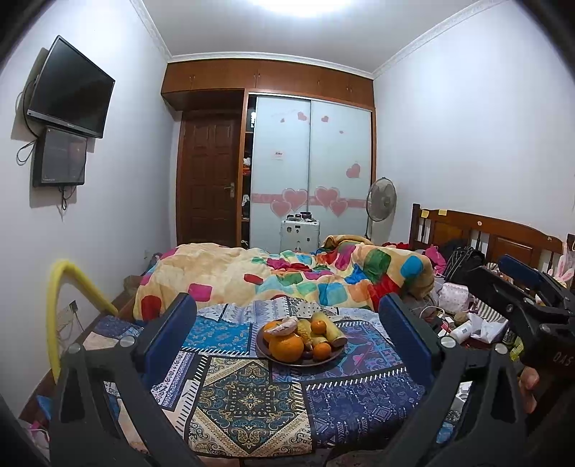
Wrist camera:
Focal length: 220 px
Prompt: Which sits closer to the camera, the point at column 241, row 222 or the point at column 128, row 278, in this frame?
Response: The point at column 128, row 278

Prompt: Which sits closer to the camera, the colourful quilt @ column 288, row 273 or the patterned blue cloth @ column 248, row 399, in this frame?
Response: The patterned blue cloth

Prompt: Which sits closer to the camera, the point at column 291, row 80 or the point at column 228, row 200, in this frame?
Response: The point at column 291, row 80

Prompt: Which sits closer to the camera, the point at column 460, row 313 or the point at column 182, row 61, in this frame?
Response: The point at column 460, row 313

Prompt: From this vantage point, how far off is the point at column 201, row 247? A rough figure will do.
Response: ~1.1 metres

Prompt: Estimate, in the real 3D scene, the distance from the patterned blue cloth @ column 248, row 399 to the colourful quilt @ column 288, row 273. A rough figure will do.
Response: ~0.8 metres

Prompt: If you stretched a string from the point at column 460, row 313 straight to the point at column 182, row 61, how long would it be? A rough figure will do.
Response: ~3.3 metres

